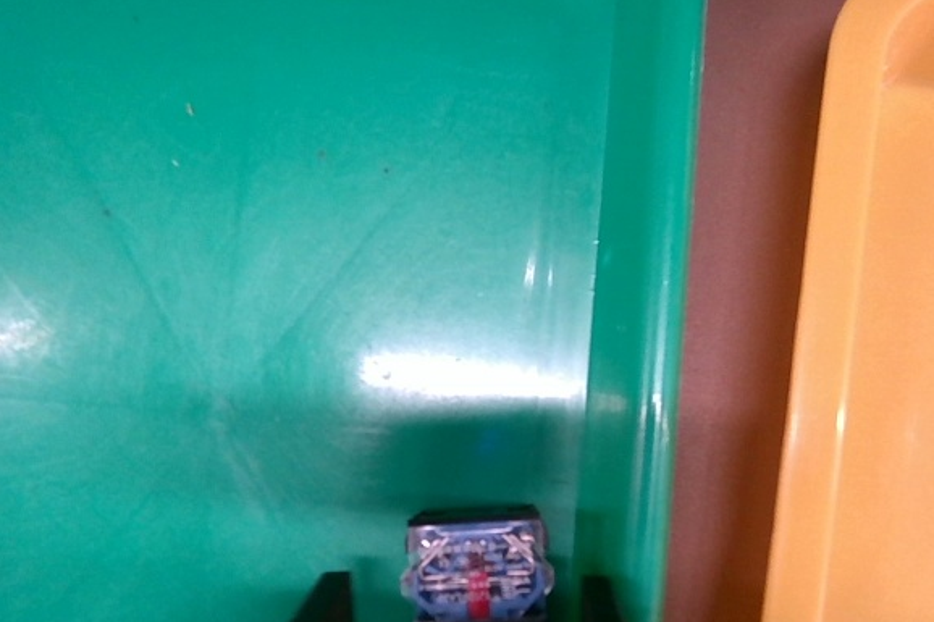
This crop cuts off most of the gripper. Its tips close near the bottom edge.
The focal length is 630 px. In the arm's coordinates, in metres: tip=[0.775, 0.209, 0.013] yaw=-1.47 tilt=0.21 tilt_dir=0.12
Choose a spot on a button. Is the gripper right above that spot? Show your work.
Button: at (475, 580)
Where the gripper would land: (470, 608)
Error right in the picture ~ 0.002 m
Error up in the picture ~ 0.010 m
Picture right, in the arm's axes = (cos(yaw), sin(yaw)) = (cos(-1.47), sin(-1.47)) = (0.101, -0.995)
Picture up, in the arm's axes = (-sin(yaw), cos(yaw)) = (0.995, 0.101)
Move = error right * picture right + error up * picture up = 0.002 * (0.101, -0.995) + 0.010 * (0.995, 0.101) = (0.010, -0.001) m
Target = tip + move = (0.775, 0.209) + (0.010, -0.001) = (0.785, 0.208) m
Length of the move = sqrt(0.010**2 + (-0.001)**2) = 0.010 m
Lined up (within 0.02 m)? 0.010 < 0.02, so yes
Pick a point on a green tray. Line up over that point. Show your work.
Green tray: at (233, 314)
Where the gripper would land: (470, 608)
Error right in the picture ~ -0.069 m
Error up in the picture ~ 0.081 m
Picture right, in the arm's axes = (cos(yaw), sin(yaw)) = (cos(-1.47), sin(-1.47)) = (0.101, -0.995)
Picture up, in the arm's axes = (-sin(yaw), cos(yaw)) = (0.995, 0.101)
Move = error right * picture right + error up * picture up = -0.069 * (0.101, -0.995) + 0.081 * (0.995, 0.101) = (0.074, 0.077) m
Target = tip + move = (0.775, 0.209) + (0.074, 0.077) = (0.849, 0.286) m
Length of the move = sqrt(0.074**2 + 0.077**2) = 0.107 m
Lined up before moving (within 0.02 m)? 0.107 >= 0.02, so no
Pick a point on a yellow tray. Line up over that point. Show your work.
Yellow tray: at (912, 396)
Where the gripper would land: (470, 608)
Error right in the picture ~ 0.128 m
Error up in the picture ~ 0.054 m
Picture right, in the arm's axes = (cos(yaw), sin(yaw)) = (cos(-1.47), sin(-1.47)) = (0.101, -0.995)
Picture up, in the arm's axes = (-sin(yaw), cos(yaw)) = (0.995, 0.101)
Move = error right * picture right + error up * picture up = 0.128 * (0.101, -0.995) + 0.054 * (0.995, 0.101) = (0.067, -0.122) m
Target = tip + move = (0.775, 0.209) + (0.067, -0.122) = (0.842, 0.087) m
Length of the move = sqrt(0.067**2 + (-0.122)**2) = 0.139 m
Lined up before moving (within 0.02 m)? 0.139 >= 0.02, so no
